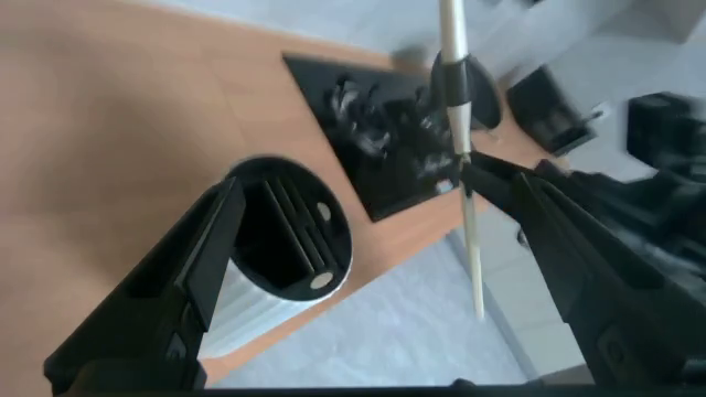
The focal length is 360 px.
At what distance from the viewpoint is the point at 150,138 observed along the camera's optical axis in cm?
48.3

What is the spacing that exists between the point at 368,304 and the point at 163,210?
1.436 metres

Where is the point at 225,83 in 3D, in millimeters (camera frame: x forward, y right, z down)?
(628, -230, -210)

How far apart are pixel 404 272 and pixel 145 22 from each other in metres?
1.625

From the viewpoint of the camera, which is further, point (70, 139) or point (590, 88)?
point (590, 88)

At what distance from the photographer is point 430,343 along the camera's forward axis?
191.3 cm

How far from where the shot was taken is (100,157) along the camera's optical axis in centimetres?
42.8

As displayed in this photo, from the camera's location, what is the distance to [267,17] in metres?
0.720

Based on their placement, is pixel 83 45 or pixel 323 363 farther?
pixel 323 363

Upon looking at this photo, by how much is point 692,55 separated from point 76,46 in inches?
87.14

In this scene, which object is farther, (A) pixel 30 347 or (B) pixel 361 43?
(B) pixel 361 43

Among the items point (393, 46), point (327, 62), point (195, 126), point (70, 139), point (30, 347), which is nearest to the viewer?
point (30, 347)

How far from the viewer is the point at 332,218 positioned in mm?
347

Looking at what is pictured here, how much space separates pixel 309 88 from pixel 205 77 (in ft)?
0.695

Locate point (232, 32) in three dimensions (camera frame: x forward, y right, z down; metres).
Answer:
(0.682, -0.237, -0.326)

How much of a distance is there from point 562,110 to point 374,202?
4.405 feet

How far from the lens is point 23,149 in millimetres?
377

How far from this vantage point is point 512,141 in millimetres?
1473

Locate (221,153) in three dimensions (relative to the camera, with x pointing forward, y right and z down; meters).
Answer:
(0.554, -0.209, -0.074)

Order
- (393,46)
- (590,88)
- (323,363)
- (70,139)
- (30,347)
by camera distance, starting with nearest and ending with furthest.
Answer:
1. (30,347)
2. (70,139)
3. (393,46)
4. (323,363)
5. (590,88)

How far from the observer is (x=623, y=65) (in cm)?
169.4

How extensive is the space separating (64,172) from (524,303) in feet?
7.311

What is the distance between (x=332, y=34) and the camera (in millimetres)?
869
